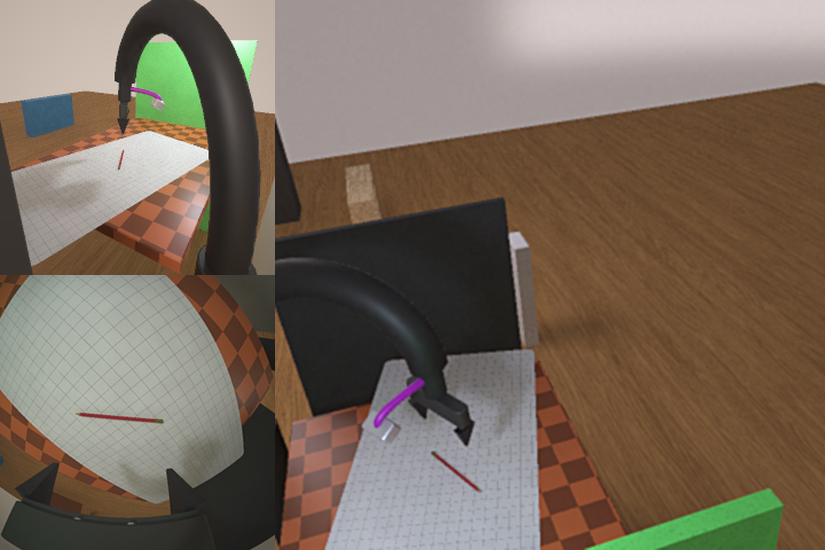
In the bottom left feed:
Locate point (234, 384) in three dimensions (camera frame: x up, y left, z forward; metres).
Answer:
(0.053, -0.190, 0.201)

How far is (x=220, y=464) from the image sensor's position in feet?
1.04

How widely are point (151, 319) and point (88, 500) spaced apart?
7.305ft

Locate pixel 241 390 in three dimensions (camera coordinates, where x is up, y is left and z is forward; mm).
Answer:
(45, -219, 208)

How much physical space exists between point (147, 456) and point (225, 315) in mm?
308

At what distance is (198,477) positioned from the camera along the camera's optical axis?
334mm

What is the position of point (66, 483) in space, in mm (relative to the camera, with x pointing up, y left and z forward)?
(-959, 910, 1356)

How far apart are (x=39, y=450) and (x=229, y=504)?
25.35 inches

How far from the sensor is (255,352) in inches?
6.74

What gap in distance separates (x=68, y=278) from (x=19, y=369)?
17.3 centimetres

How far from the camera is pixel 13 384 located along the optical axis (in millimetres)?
160

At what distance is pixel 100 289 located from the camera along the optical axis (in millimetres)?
116

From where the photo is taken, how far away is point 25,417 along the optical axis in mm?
196

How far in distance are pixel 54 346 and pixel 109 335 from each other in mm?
85

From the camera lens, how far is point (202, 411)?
22.2 cm

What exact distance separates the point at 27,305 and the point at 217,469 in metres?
0.60

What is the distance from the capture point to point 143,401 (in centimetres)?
20.3

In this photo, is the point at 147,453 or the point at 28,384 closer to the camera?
the point at 28,384

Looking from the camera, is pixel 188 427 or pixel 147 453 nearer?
pixel 188 427

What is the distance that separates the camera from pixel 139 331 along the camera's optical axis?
15.3 centimetres
